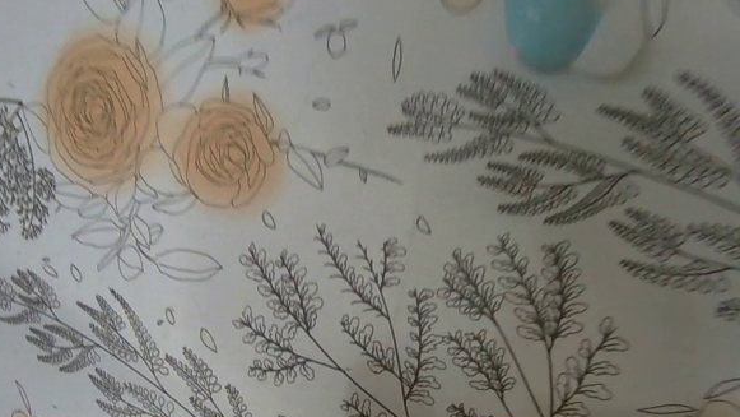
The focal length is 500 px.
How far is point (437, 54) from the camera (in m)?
0.104
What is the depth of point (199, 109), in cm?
12.5
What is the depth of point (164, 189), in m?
0.131
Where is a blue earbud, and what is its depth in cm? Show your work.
Pixel: (552, 19)
Edge pixels: (506, 15), (595, 15)
Size in pixels = 595 − 506 = 89 px
Physical size ≈ 1.5 cm
Distance from the camera = focal length × physical size / size in pixels = 500 × 1.5 / 89 = 8.4 cm
